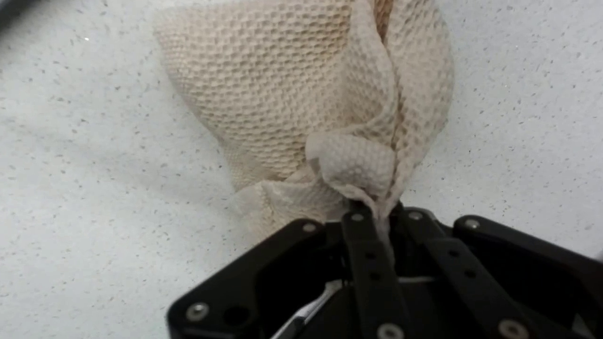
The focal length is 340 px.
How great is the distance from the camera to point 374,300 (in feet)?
0.258

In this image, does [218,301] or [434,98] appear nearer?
[218,301]

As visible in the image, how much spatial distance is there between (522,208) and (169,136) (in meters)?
0.313

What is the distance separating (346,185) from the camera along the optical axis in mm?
144

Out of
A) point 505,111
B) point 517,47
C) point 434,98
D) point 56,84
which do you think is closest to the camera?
point 434,98

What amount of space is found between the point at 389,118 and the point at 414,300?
0.263 ft

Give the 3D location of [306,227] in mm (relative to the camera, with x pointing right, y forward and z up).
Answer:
(1, 120, -21)

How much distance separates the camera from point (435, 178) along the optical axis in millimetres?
285

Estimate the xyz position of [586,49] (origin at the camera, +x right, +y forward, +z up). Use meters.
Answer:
(0.196, 0.240, 0.081)

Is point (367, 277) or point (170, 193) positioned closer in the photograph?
point (367, 277)

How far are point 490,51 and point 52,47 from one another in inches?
10.50

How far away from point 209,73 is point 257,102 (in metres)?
0.027

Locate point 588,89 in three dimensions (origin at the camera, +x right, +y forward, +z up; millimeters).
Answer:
(214, 259, 57)

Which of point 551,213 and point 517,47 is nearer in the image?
point 517,47

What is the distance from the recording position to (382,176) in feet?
0.464

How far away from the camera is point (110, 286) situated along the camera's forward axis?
0.977ft

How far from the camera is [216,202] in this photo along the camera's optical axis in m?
0.265

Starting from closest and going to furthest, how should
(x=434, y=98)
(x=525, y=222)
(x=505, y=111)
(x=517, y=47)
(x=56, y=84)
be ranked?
1. (x=434, y=98)
2. (x=56, y=84)
3. (x=517, y=47)
4. (x=505, y=111)
5. (x=525, y=222)

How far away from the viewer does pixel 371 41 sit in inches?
5.88

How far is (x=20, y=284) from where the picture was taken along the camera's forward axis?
282 millimetres

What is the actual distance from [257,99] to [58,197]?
0.563 feet

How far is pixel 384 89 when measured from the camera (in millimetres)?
145

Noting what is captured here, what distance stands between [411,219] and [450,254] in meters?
0.030
